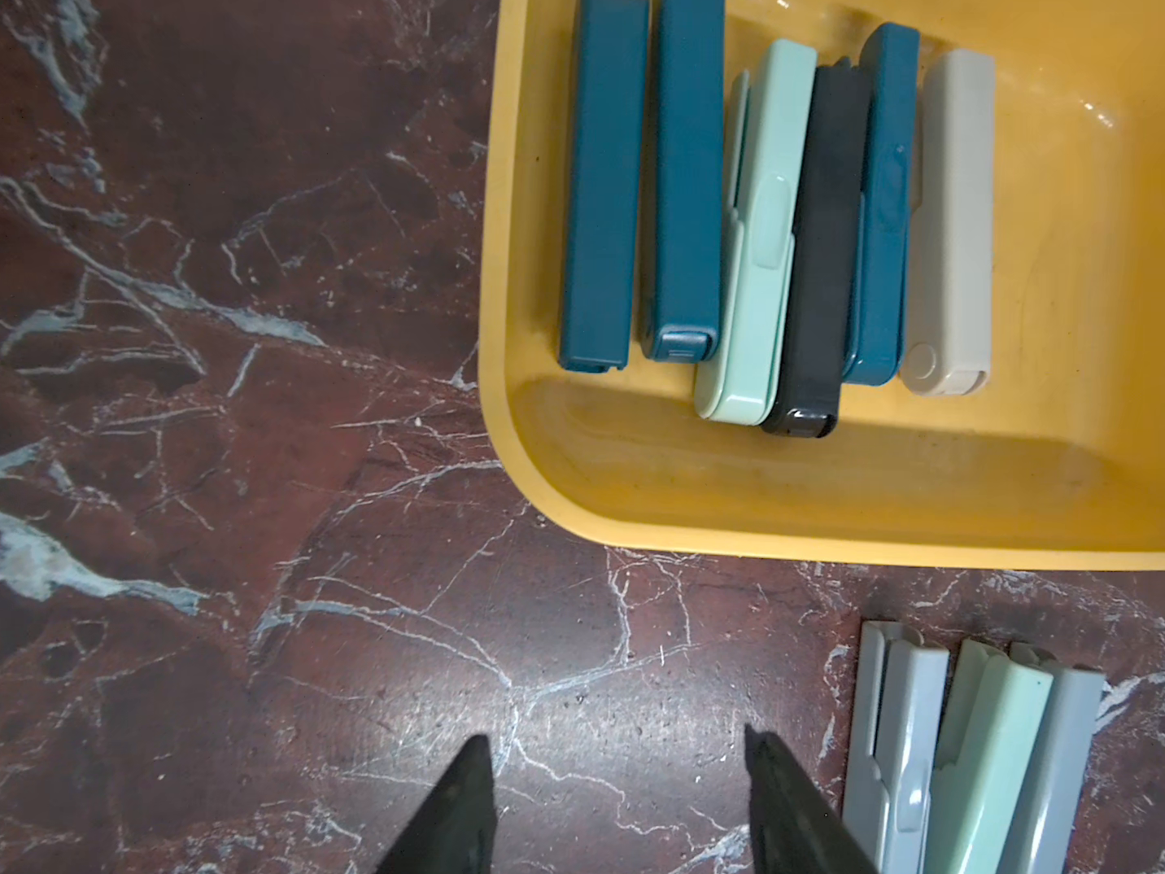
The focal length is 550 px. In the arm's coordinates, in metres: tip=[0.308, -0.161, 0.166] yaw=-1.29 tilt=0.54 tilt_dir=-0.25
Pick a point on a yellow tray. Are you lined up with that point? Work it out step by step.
Yellow tray: at (1097, 463)
Spot straight below the gripper: (521, 565)
Error right in the image ≈ 0.316 m
Error up in the image ≈ 0.037 m
Image right, in the arm's axes = (cos(yaw), sin(yaw)) = (cos(-1.29), sin(-1.29)) = (0.277, -0.961)
Image up, in the arm's axes = (-sin(yaw), cos(yaw)) = (0.961, 0.277)
Move = error right · image right + error up · image up = 0.316 · (0.277, -0.961) + 0.037 · (0.961, 0.277) = (0.123, -0.293) m
Goal = tip + move = (0.308, -0.161) + (0.123, -0.293) = (0.431, -0.454) m
Distance to move = √(0.123² + (-0.293)²) = 0.318 m
Lined up (within 0.02 m)? 0.318 ≥ 0.02, so no
